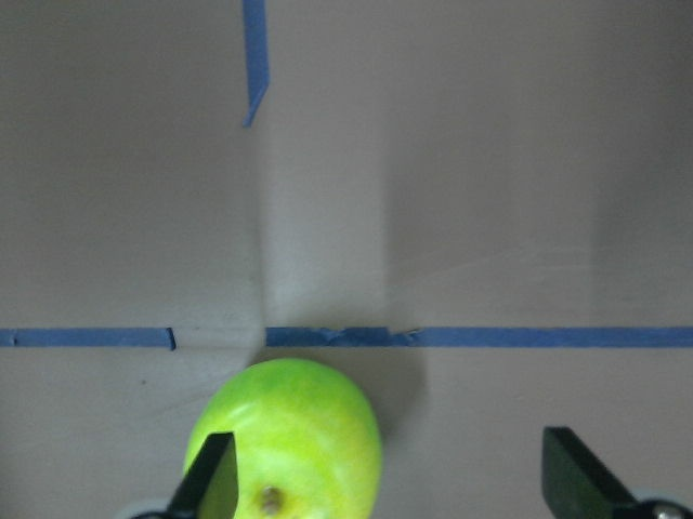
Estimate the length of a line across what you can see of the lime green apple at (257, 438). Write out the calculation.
Physical span ≈ 7.8 cm
Opposite edges: (191, 438), (379, 438)
Span in the image = 379 − 191 = 188 px
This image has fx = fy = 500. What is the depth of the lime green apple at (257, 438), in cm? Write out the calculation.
Depth = focal length × physical span / span in the image = 500 × 7.8 / 188 = 20.7 cm
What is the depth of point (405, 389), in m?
0.241
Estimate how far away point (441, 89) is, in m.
0.213
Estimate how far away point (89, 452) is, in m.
0.267
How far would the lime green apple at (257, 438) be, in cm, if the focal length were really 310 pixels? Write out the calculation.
Depth = focal length × physical span / span in the image = 310 × 7.8 / 188 = 12.9 cm
